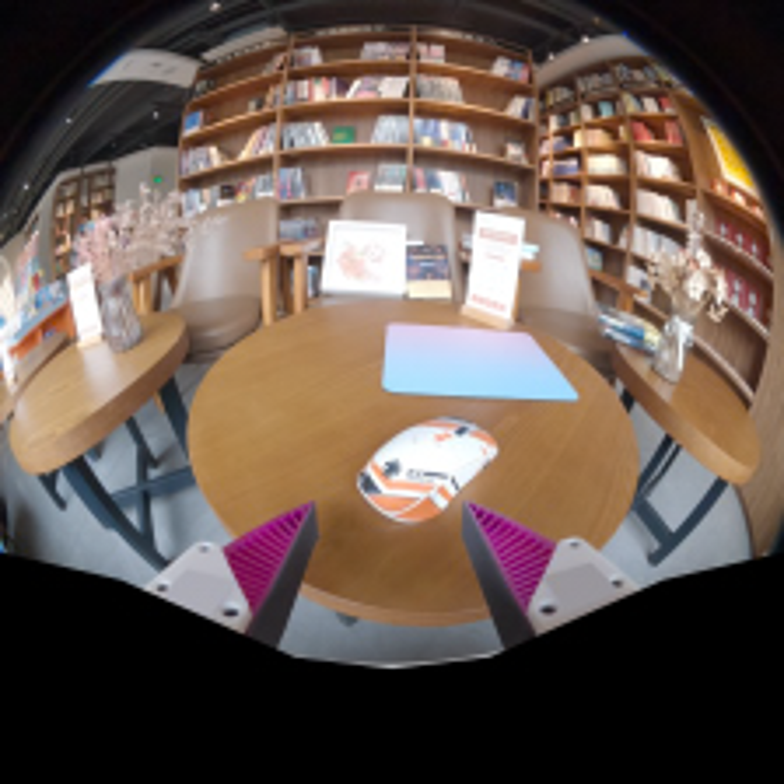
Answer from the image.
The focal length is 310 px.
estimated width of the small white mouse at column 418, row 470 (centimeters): 6
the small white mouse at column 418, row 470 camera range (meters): 0.23
